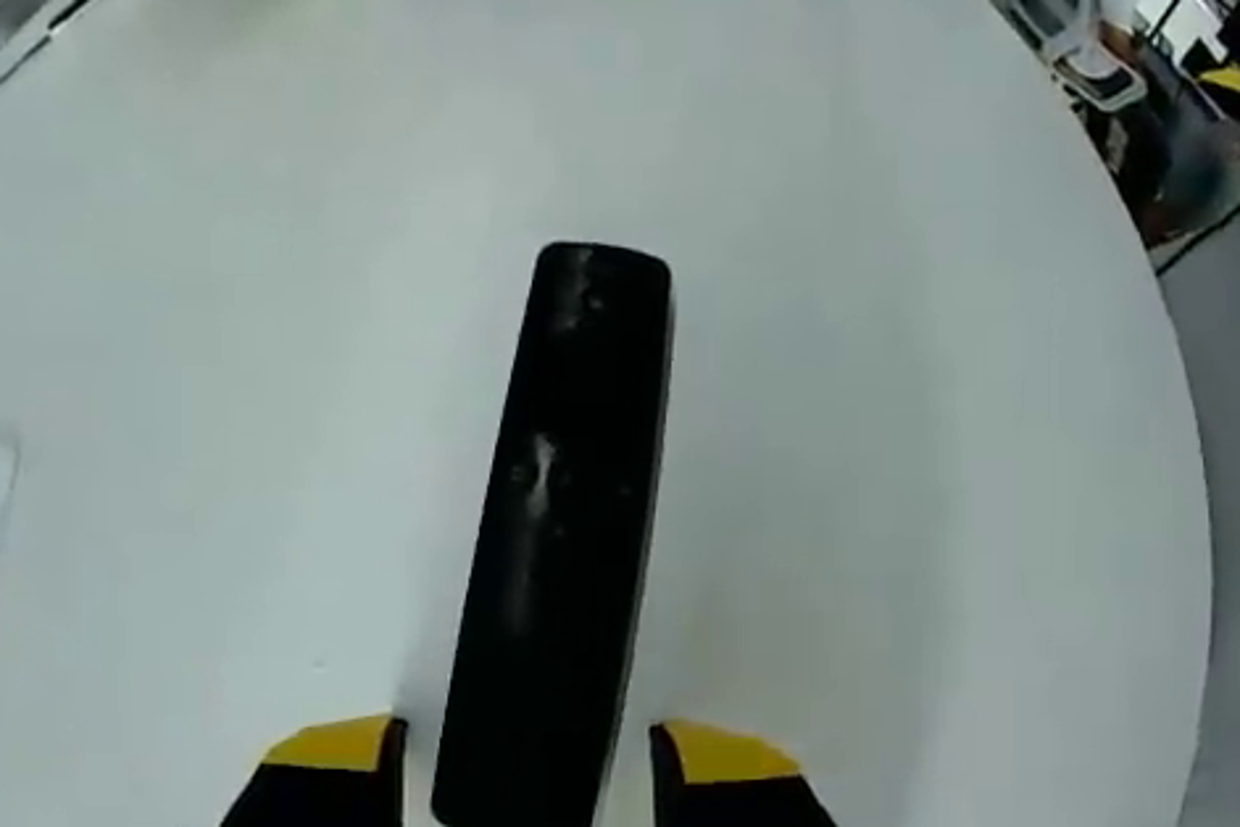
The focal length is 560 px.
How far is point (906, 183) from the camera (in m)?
0.173
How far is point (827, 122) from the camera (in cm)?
18.2
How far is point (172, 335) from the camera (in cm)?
15.5
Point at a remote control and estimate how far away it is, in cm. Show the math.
Position in the image: (551, 538)
Endpoints: (479, 530), (645, 559)
Apparent size = √((645 − 479)² + (559 − 530)²) = 169 px
Physical size ≈ 3.6 cm
Distance from the camera = focal length × physical size ÷ apparent size = 560 × 3.6 ÷ 169 = 11.9 cm
